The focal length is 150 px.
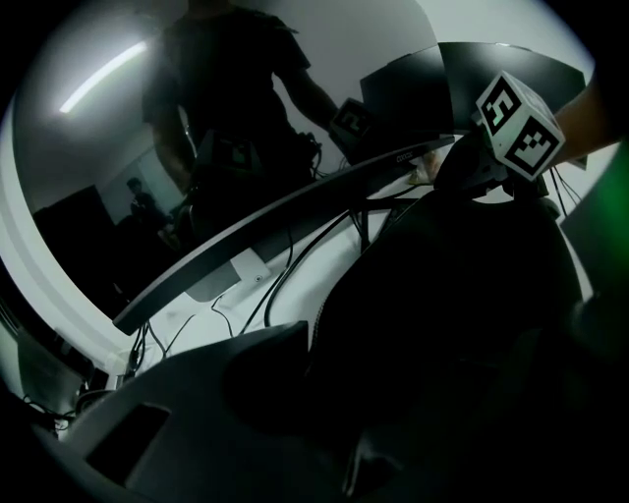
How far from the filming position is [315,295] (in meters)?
0.17

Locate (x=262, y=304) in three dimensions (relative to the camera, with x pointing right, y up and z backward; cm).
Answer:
(-6.8, -6.8, -18.2)

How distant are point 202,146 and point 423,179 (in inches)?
18.56

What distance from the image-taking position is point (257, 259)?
7.94 inches

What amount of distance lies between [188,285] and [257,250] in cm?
12.4

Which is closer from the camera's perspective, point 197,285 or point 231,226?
point 231,226

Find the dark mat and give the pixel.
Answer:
(442, 296)

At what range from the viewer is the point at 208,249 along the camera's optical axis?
0.08 metres

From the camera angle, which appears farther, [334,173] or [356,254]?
[356,254]

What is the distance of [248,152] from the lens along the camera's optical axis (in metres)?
0.07

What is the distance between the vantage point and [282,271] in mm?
214

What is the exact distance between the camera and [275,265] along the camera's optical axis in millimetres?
227

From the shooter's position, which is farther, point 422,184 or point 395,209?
point 422,184

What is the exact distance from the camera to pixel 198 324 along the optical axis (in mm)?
181

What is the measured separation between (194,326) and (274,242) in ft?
0.62

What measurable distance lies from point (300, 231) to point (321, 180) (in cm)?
13.1

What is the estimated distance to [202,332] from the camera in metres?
0.17

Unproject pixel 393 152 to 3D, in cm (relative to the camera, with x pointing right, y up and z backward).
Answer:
(8.7, 11.0, -13.3)
